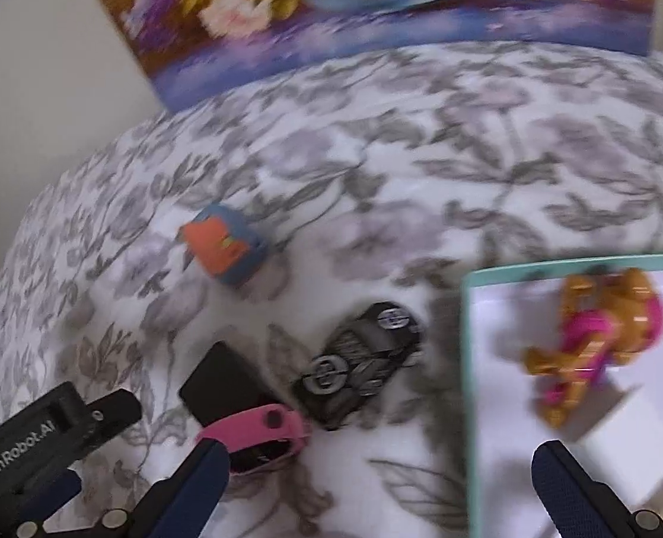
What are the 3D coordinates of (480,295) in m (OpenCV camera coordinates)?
(0.074, 0.012, 0.171)

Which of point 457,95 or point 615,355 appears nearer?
point 615,355

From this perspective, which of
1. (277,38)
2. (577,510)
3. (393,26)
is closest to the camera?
(577,510)

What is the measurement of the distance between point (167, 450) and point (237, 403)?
9.2cm

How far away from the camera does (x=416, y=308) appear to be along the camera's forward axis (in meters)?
0.191

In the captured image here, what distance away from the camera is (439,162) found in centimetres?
23.5

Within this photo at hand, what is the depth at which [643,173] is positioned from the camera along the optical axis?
18.1 centimetres

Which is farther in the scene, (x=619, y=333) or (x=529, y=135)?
(x=529, y=135)

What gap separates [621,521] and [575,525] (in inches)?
0.65

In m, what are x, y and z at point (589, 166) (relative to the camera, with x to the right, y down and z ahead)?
(0.170, -0.079, 0.197)

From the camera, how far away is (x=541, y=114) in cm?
23.1

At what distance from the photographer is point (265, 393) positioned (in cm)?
16.2

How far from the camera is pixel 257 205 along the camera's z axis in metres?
0.272

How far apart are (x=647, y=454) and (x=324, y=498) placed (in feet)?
0.516

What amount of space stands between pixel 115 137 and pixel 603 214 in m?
0.647

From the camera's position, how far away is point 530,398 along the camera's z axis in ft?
0.477

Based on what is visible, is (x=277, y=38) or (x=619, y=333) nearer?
(x=619, y=333)

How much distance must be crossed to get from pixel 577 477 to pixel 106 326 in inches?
13.53

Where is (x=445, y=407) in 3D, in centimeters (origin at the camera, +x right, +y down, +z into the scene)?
(5.5, 6.7, 16.1)

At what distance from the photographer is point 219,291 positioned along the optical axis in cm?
24.6

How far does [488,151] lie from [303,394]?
0.196 metres

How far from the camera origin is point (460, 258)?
0.196m

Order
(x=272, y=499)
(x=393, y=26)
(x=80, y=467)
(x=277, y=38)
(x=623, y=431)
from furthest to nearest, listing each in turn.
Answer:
(x=277, y=38)
(x=393, y=26)
(x=80, y=467)
(x=272, y=499)
(x=623, y=431)
